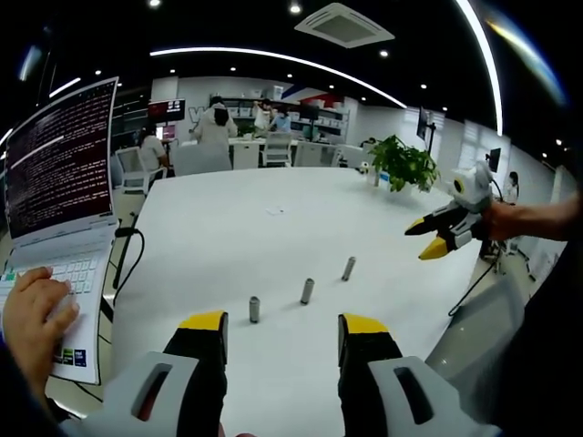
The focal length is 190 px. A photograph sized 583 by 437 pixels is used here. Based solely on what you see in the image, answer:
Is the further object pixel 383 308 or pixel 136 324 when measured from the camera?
pixel 383 308

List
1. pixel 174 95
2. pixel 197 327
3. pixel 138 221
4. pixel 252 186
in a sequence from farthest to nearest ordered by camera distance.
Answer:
1. pixel 174 95
2. pixel 252 186
3. pixel 138 221
4. pixel 197 327

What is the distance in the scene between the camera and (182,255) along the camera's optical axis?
1.320 ft

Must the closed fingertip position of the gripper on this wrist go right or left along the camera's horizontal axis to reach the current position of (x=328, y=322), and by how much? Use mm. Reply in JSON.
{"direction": "right", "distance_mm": 66}

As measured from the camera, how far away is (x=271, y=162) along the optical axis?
120.38 inches

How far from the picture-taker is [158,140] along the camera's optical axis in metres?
1.776

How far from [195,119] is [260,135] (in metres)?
2.716

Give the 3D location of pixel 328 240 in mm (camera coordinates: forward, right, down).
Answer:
(519, 112, 37)

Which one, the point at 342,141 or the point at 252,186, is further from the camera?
the point at 342,141

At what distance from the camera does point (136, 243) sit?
40.8cm

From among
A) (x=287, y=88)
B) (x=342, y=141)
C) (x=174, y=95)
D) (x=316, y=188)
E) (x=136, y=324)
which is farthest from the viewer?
(x=342, y=141)

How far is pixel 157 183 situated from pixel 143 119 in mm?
4796

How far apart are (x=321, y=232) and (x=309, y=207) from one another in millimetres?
176

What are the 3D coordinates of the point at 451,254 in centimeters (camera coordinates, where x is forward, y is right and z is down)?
(50.0, 58.7, 9.7)

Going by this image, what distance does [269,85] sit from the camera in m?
4.879

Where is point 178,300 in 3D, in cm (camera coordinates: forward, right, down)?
(29.3, -19.7, 13.4)

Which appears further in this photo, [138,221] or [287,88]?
[287,88]

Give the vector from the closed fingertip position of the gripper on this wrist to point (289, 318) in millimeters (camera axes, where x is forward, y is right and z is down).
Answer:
(182, 0, 94)

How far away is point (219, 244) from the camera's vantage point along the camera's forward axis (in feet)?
1.505

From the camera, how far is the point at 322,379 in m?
0.205

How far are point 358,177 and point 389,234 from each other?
2.616ft

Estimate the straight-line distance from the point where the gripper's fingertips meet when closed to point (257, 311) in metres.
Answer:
0.176

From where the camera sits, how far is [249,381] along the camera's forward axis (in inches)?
7.63

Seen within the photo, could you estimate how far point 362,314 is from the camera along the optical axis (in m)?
0.310

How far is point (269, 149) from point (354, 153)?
65.53 inches

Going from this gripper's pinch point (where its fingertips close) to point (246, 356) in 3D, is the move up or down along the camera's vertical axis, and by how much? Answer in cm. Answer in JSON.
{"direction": "down", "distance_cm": 12.8}

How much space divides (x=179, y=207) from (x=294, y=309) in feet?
1.787
